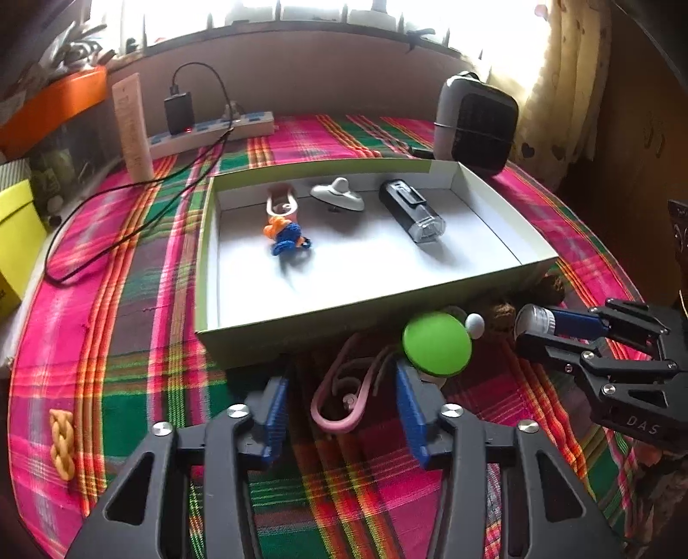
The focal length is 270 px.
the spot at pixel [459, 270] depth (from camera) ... 180 millimetres.
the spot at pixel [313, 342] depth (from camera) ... 126 millimetres.
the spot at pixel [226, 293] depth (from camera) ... 149 millimetres.
